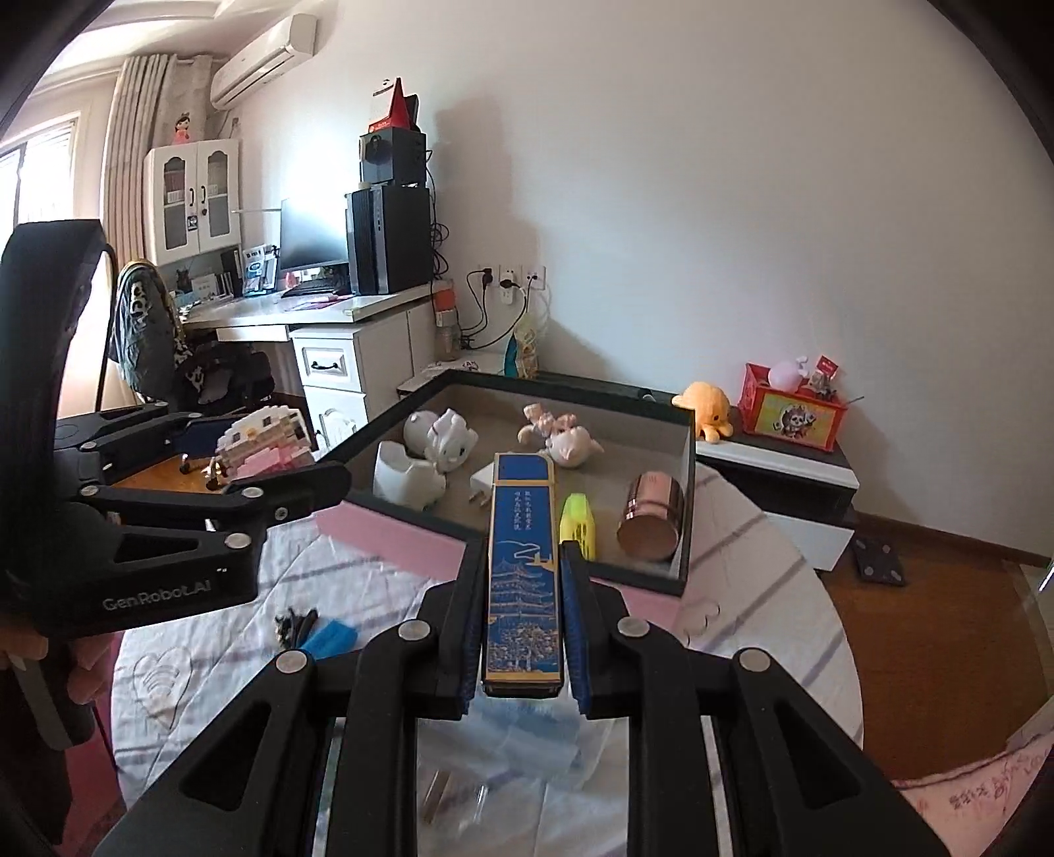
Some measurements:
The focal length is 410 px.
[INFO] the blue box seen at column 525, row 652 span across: 18 mm
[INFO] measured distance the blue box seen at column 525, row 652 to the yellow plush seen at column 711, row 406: 1121 mm
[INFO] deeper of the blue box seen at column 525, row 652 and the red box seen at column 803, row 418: the red box
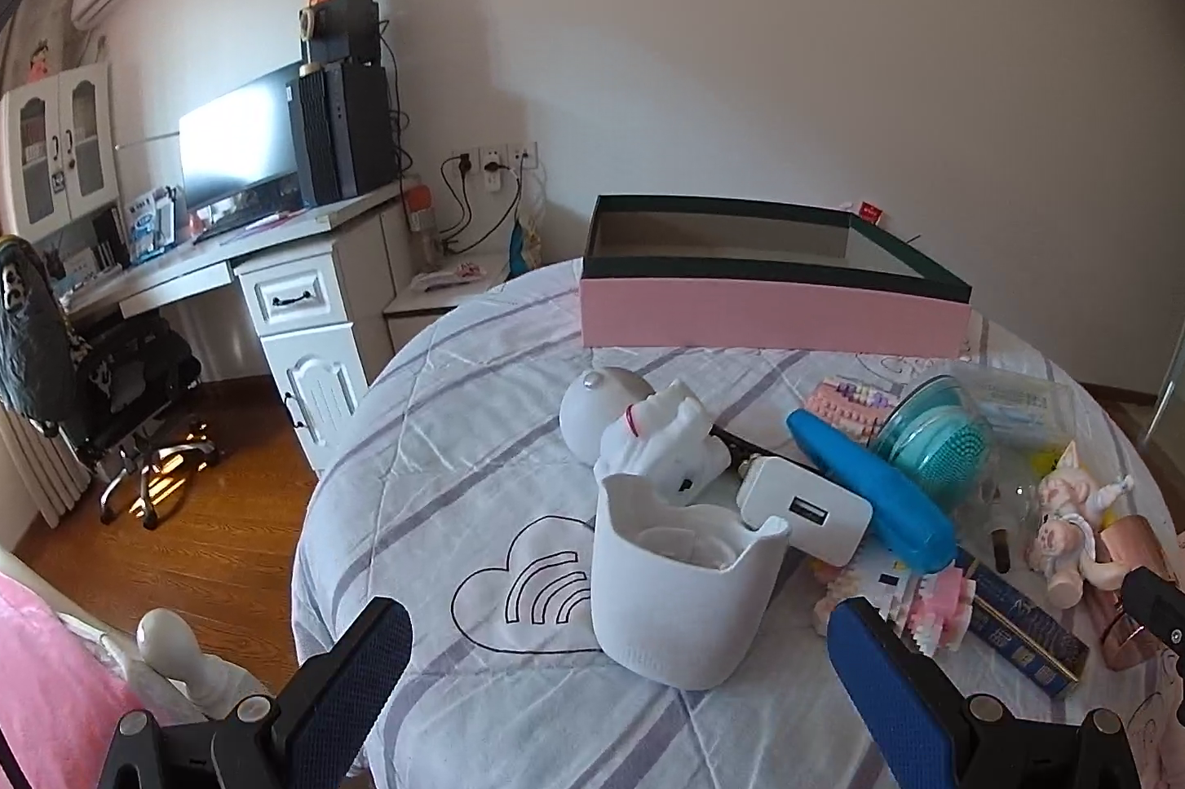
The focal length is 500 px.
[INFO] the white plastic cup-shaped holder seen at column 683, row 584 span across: 49 mm
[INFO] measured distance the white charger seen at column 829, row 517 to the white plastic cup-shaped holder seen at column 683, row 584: 56 mm
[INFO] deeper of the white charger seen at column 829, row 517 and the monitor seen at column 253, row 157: the monitor
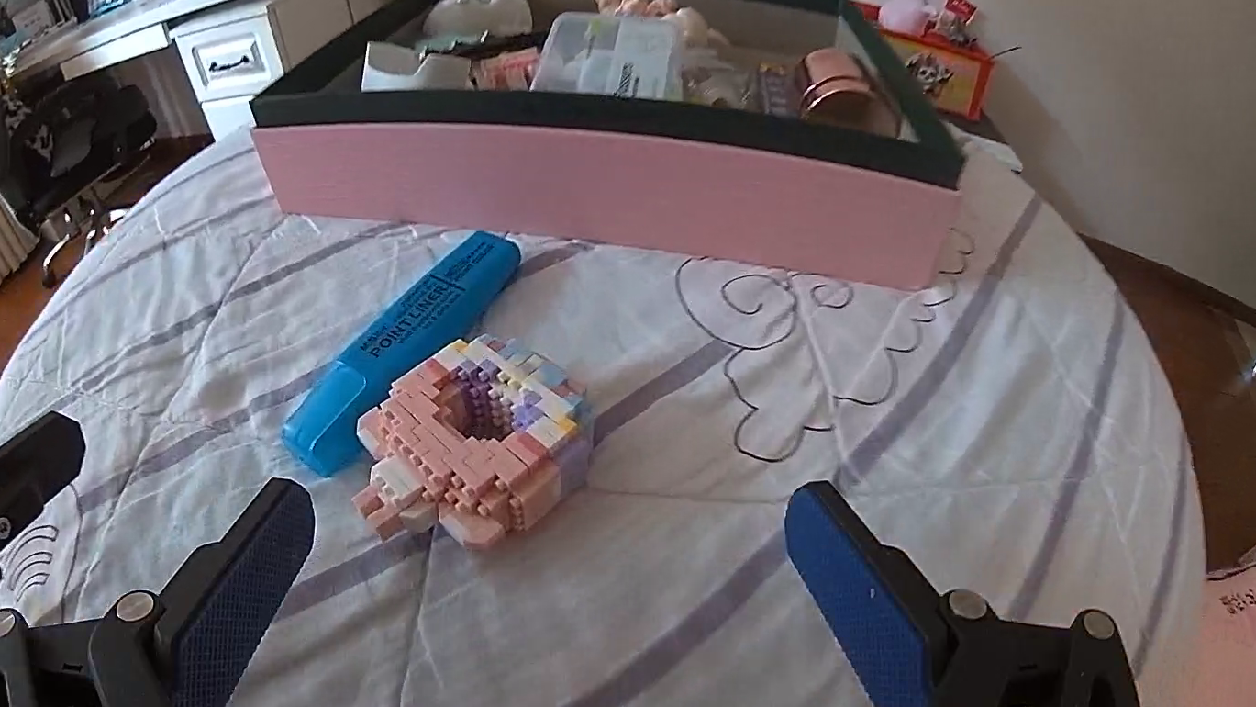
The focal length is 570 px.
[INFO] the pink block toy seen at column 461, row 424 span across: 61 mm
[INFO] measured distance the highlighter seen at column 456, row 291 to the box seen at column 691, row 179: 87 mm
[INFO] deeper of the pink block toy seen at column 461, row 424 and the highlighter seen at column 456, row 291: the highlighter
